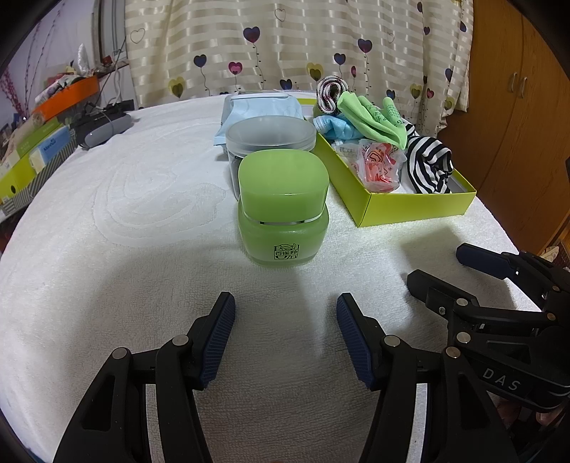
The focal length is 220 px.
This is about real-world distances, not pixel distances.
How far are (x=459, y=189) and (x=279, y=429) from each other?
0.274 m

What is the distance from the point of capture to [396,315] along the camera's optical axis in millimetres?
121

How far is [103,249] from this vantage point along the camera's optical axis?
0.144 meters

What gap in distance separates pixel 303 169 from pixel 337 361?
106mm

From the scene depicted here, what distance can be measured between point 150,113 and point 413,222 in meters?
0.613

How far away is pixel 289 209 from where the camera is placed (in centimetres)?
10.5

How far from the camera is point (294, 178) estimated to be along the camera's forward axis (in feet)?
0.355

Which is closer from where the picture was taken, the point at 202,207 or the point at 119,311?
the point at 119,311

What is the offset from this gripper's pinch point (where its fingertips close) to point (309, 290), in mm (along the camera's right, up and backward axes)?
(15, 4, -2)

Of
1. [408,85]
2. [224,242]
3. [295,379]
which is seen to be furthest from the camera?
[408,85]

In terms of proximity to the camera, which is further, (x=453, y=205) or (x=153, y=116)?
(x=153, y=116)

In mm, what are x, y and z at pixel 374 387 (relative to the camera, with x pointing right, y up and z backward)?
(31, -50, -59)

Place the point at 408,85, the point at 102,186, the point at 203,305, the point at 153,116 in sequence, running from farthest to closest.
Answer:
the point at 408,85
the point at 153,116
the point at 102,186
the point at 203,305

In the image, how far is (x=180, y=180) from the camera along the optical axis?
208 mm

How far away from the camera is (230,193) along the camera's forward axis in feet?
0.635

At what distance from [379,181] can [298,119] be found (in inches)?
3.45

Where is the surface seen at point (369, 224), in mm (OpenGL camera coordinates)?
(68, 13, -167)

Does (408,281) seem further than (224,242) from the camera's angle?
No

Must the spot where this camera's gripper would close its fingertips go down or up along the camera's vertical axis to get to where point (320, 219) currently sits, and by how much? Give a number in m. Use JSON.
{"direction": "up", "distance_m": 0.047}

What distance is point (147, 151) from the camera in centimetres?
26.1

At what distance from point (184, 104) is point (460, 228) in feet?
1.954

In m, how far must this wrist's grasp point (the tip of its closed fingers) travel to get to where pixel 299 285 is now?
0.012

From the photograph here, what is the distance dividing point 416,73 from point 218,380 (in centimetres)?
111.8

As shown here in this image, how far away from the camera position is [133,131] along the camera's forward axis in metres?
0.340

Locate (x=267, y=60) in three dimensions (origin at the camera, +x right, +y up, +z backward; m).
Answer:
(-0.059, 0.601, -0.545)

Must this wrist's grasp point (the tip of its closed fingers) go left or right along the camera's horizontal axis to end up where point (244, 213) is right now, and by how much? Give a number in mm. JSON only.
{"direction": "left", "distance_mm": 21}

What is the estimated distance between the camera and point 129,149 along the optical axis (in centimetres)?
27.3
